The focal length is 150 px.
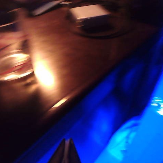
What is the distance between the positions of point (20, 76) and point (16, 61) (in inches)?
1.10

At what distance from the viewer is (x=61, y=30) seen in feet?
1.296

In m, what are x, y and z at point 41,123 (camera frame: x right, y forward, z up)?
(-0.050, 0.197, -0.054)

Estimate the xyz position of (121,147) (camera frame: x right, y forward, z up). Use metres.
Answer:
(0.203, 0.799, -0.339)

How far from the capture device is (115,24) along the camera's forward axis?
16.40 inches

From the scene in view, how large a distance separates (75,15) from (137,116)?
0.722m

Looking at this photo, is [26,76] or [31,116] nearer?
[31,116]

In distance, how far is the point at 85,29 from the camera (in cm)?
39.7

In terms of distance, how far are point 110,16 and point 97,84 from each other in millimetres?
285

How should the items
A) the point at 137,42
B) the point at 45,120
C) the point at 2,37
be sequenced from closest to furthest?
the point at 45,120 < the point at 2,37 < the point at 137,42

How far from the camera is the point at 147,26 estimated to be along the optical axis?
16.17 inches

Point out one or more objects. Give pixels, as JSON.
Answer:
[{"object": "blurred glass cup", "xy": [10, 64]}]

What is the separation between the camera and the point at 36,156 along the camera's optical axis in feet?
0.638

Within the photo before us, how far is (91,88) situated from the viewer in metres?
0.251

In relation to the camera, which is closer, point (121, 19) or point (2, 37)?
point (2, 37)

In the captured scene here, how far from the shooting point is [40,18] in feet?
1.494

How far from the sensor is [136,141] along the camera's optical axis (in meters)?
0.541

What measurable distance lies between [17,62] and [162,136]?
0.431 metres
